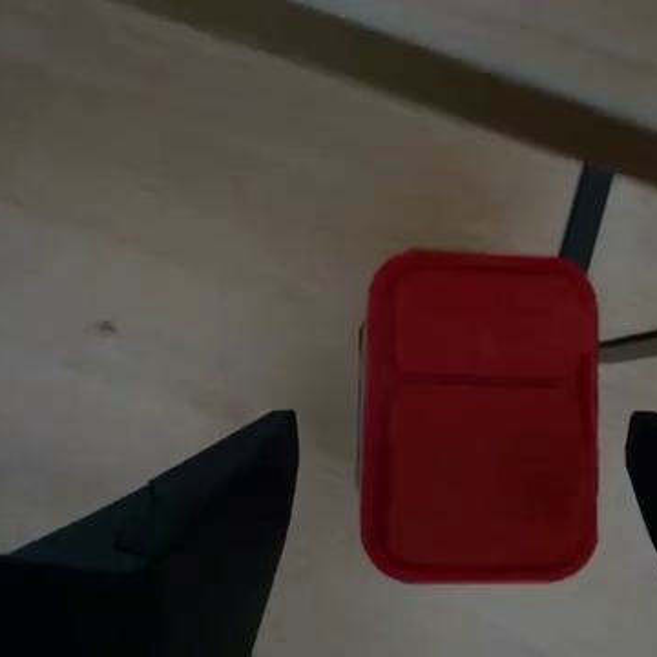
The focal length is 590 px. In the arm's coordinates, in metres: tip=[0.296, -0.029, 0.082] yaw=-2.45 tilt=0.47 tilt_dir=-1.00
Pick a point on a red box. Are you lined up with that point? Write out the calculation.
Red box: at (484, 411)
Where the gripper would land: (462, 427)
Error right in the picture ≈ 0.005 m
Error up in the picture ≈ 0.003 m
Picture right, in the arm's axes = (cos(yaw), sin(yaw)) = (cos(-2.45), sin(-2.45)) = (-0.770, -0.638)
Picture up, in the arm's axes = (-sin(yaw), cos(yaw)) = (0.638, -0.770)
Move = error right * picture right + error up * picture up = 0.005 * (-0.770, -0.638) + 0.003 * (0.638, -0.770) = (-0.002, -0.005) m
Goal = tip + move = (0.296, -0.029) + (-0.002, -0.005) = (0.294, -0.034) m
Length of the move = sqrt((-0.002)^2 + (-0.005)^2) = 0.005 m
Lined up (within 0.02 m)? 0.005 < 0.02, so yes
